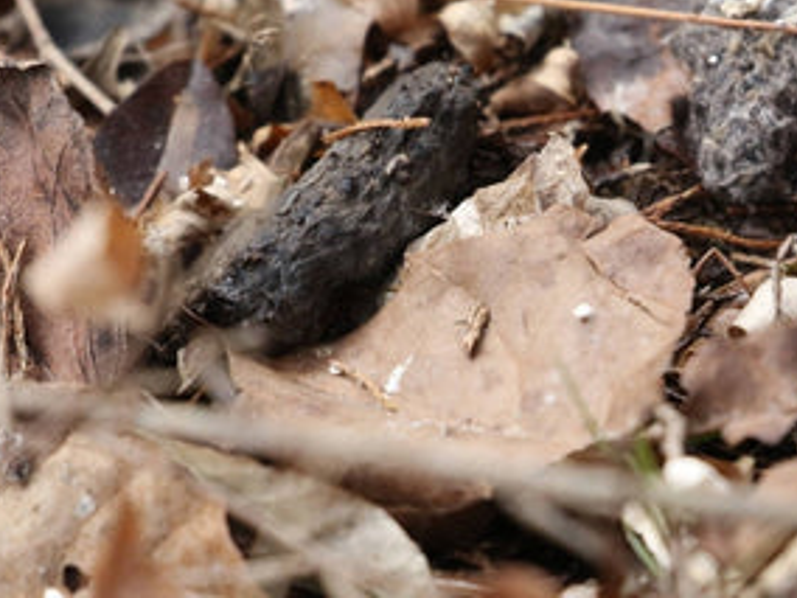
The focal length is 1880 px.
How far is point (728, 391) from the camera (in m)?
0.247
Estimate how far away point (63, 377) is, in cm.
26.6
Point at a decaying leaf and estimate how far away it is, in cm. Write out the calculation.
Position in the image: (526, 346)
Edges: (239, 408), (683, 256)
Size in pixels = √((683 - 239)² + (408 - 256)²) = 469 px
True size ≈ 6.5 cm
Depth = focal length · true size / size in pixels = 1880 · 6.5 / 469 = 26.1 cm
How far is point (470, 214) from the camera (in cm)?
27.9
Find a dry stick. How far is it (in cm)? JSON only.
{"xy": [576, 4], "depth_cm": 31.0}
